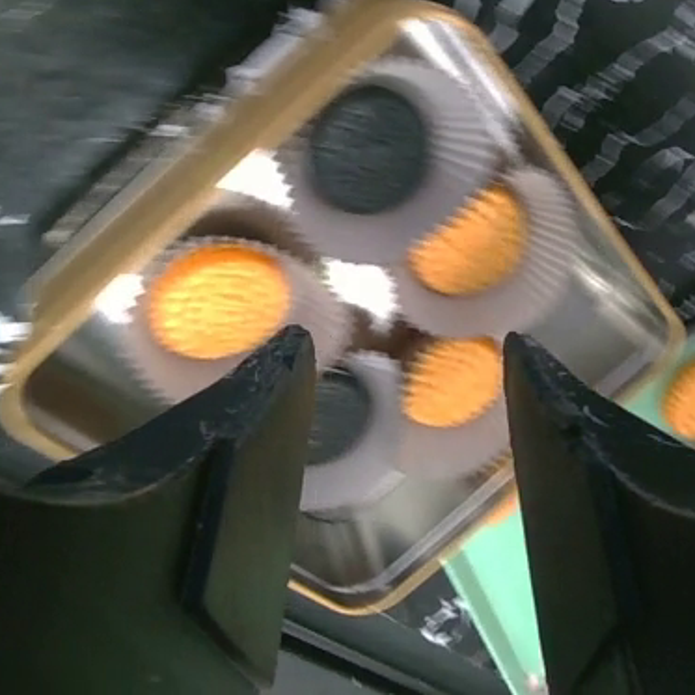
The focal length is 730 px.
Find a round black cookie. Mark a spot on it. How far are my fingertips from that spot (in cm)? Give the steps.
Where the fingertips would meet: at (412, 349), depth ~ 14.9 cm
Round black cookie: at (367, 140), depth ~ 25.2 cm
Ahead = object depth - fingertip depth = 25.2 - 14.9 = 10.3 cm
Right of the fingertips ~ -1.7 cm
Down from the fingertips ~ -5.9 cm
Total distance = sqrt(ahead**2 + right**2 + down**2) = sqrt(10.3**2 + (-1.7)**2 + (-5.9)**2) = 12.0 cm
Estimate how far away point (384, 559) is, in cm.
31.7
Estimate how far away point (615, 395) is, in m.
0.30
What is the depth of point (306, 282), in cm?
26.2
